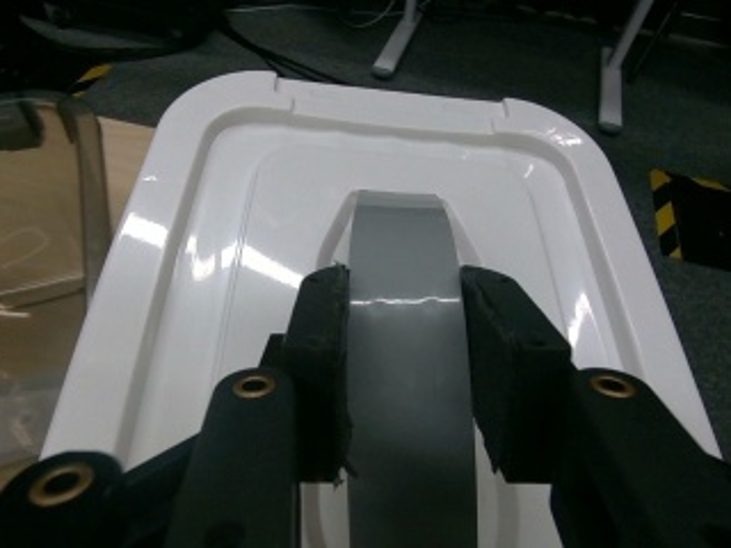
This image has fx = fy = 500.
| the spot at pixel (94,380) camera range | 116 millimetres |
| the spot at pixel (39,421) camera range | 277 millimetres |
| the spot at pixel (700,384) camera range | 1067 millimetres |
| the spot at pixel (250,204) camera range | 174 millimetres |
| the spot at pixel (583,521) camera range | 68 millimetres |
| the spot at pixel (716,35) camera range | 1979 millimetres |
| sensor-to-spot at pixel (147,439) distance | 112 millimetres |
